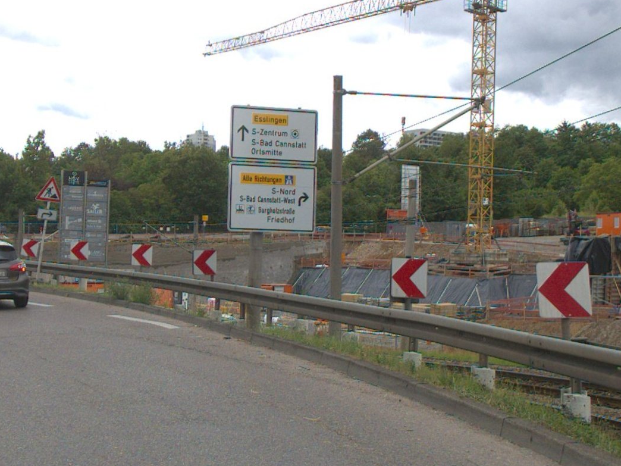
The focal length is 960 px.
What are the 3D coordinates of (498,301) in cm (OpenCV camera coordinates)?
(1253, 433, 6476)

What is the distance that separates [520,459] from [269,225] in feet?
39.2

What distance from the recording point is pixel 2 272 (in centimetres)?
2080

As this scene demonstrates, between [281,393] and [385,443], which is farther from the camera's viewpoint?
[281,393]

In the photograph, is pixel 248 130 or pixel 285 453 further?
pixel 248 130

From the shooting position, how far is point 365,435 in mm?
7831

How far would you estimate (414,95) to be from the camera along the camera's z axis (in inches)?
771

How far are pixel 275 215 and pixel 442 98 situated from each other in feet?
13.7

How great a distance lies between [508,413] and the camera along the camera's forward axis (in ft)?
26.5

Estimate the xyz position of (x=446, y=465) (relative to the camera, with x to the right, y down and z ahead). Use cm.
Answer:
(95, 155, 676)

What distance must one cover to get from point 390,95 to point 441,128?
4.11 ft

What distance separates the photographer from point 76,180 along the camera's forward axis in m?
28.1

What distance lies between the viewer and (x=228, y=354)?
44.9 feet

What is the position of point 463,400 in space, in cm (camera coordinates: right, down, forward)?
(140, 148, 894)

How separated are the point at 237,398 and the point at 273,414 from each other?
993 millimetres

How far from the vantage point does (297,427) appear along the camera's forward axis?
8092 millimetres

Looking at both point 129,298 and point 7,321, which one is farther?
point 129,298

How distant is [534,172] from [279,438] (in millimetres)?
14009

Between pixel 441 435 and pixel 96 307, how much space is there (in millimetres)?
15747

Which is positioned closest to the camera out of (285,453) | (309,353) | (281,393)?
(285,453)

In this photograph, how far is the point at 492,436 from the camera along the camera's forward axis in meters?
7.80

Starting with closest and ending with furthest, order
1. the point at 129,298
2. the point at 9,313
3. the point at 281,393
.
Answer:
the point at 281,393 → the point at 9,313 → the point at 129,298

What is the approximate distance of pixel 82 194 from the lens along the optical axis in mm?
28137
